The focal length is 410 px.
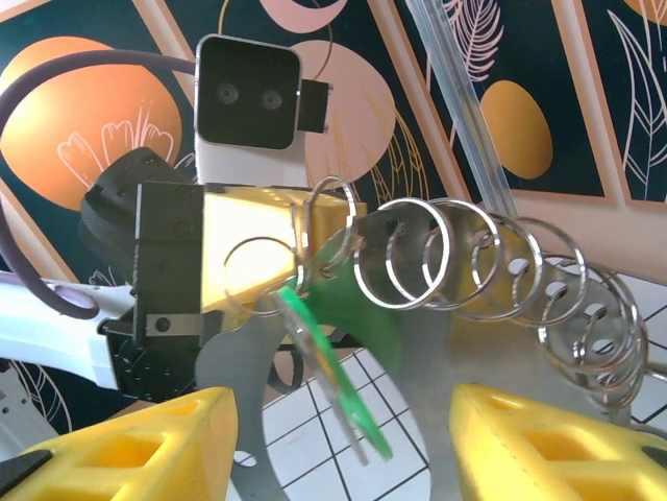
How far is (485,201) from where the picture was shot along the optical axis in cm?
83.2

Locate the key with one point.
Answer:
(339, 376)

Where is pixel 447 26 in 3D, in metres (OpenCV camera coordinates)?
(0.200, -0.399, 0.715)

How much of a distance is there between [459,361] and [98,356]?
0.260 metres

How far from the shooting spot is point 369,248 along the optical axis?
0.087 meters

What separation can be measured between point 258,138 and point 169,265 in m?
0.064

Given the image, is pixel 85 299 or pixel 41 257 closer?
pixel 85 299

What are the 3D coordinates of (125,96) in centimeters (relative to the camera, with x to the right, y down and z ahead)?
(-32.7, -24.9, 64.3)

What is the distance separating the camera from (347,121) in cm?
74.0

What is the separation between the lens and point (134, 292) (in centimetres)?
16.1

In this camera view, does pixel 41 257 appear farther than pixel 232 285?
Yes

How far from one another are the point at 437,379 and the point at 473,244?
3.0cm

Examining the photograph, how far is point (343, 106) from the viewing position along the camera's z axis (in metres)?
0.733

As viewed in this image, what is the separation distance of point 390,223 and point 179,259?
109mm

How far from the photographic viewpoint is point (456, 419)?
0.088 meters

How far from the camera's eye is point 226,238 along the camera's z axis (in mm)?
109

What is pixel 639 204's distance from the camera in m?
0.554

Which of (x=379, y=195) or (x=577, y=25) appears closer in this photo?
(x=577, y=25)
